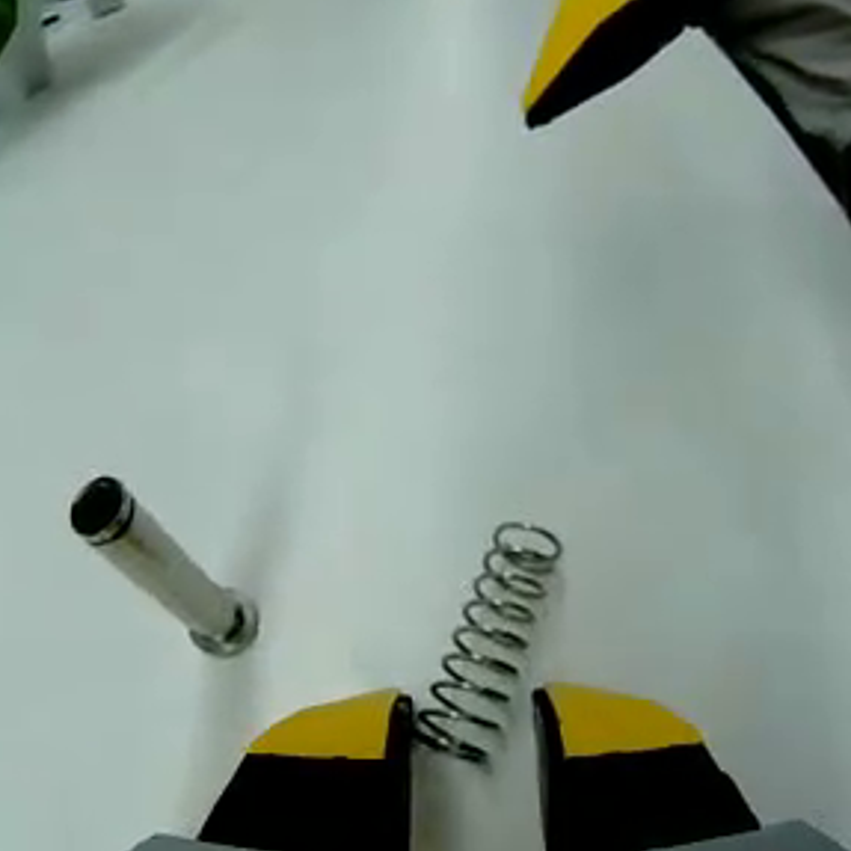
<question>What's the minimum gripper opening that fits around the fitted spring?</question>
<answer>16 mm</answer>
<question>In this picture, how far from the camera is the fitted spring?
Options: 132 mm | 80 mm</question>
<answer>132 mm</answer>
